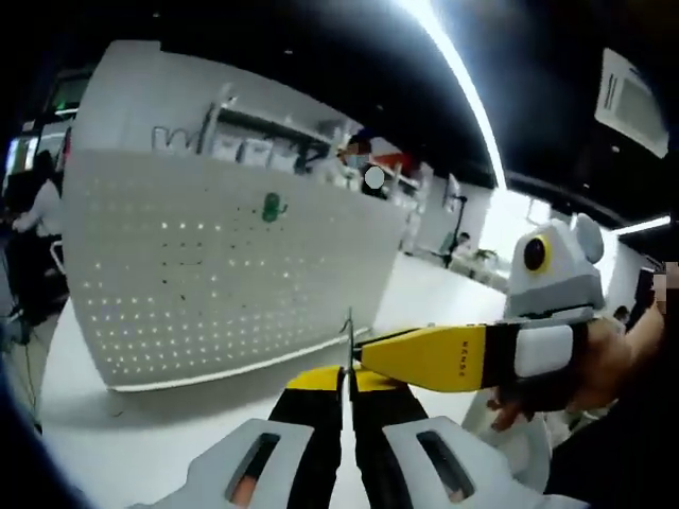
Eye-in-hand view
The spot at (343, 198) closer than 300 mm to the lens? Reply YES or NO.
NO
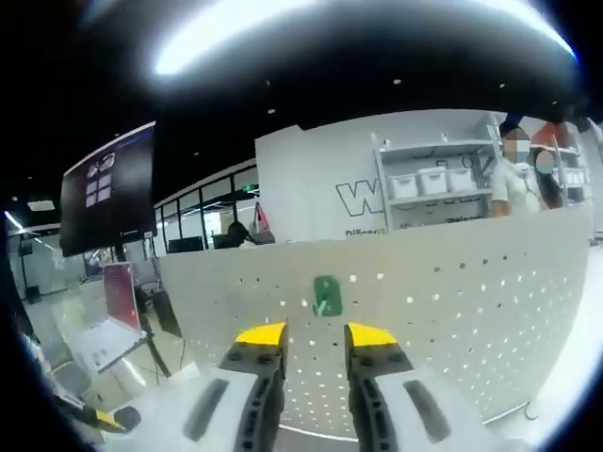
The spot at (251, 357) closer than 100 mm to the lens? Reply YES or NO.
YES
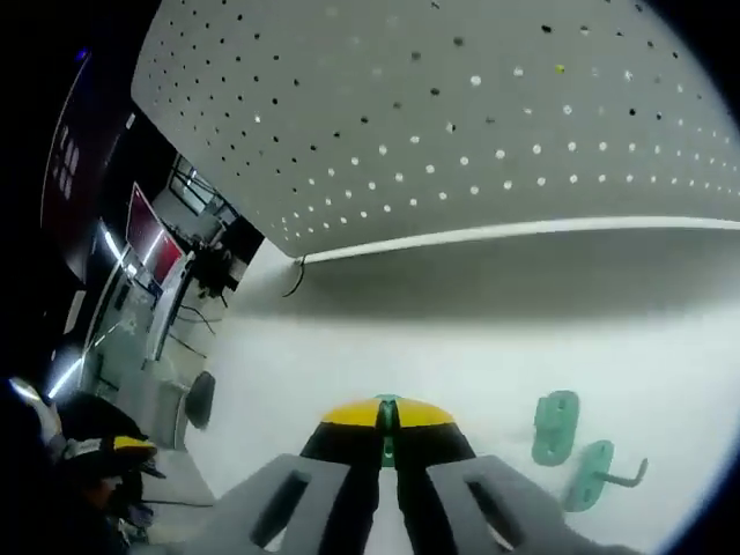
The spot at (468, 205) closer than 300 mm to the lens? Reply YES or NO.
YES
